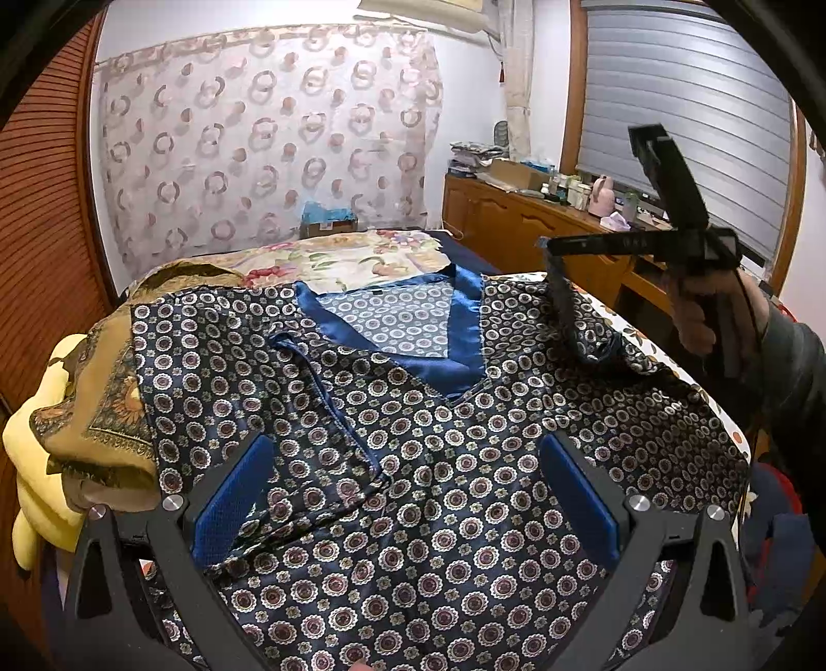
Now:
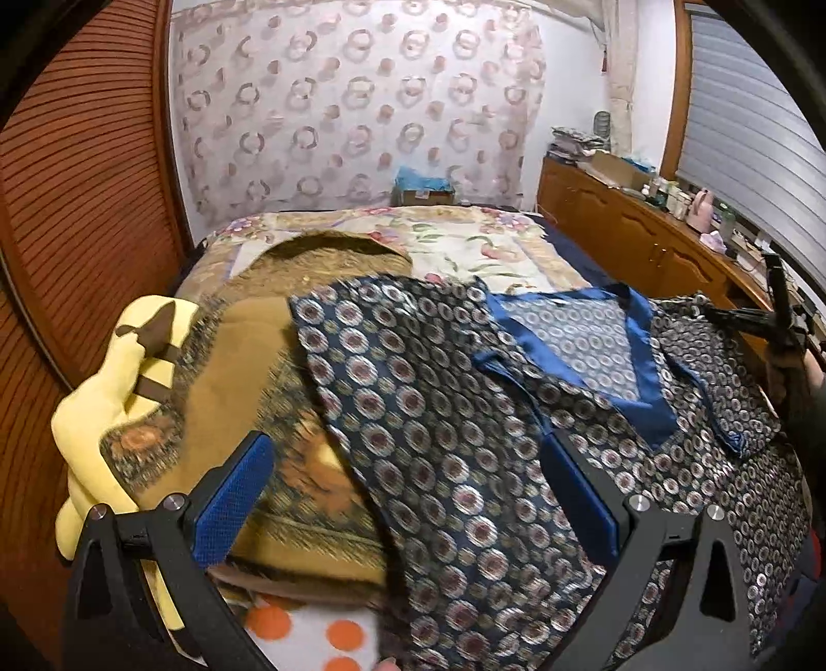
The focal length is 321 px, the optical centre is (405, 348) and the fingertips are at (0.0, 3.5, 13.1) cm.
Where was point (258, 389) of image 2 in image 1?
[111, 364]
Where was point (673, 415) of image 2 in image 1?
[483, 366]
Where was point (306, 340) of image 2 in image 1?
[135, 328]
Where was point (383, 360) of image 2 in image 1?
[179, 336]
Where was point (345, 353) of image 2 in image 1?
[156, 334]
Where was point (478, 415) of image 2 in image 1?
[256, 376]
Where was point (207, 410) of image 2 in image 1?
[86, 386]
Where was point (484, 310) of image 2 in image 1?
[291, 304]
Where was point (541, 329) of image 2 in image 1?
[351, 314]
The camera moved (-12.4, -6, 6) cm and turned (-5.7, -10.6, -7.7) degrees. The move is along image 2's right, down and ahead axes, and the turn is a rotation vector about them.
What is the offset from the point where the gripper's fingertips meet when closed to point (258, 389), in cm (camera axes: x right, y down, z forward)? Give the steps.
In image 1: (111, 364)
Lens distortion: too large to triangulate
Depth by eye ≈ 16.4 cm
Right of the camera ≈ -8.2 cm
Down from the camera ≈ 2.3 cm
From the fingertips = (right, down, depth) - fingertips = (-8.2, 2.3, 16.4) - (0.0, 3.5, 13.1) = (-8.2, -1.2, 3.3) cm
Is that point where the fingertips would close? no
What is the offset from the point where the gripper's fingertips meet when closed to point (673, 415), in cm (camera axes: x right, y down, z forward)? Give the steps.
In image 1: (483, 366)
Lens distortion: too large to triangulate
Depth by eye ≈ 21.2 cm
Right of the camera ≈ 24.5 cm
Down from the camera ≈ 6.1 cm
From the fingertips = (right, down, depth) - fingertips = (24.5, 6.1, 21.2) - (0.0, 3.5, 13.1) = (24.5, 2.6, 8.1) cm
Is that point where the fingertips would close? no
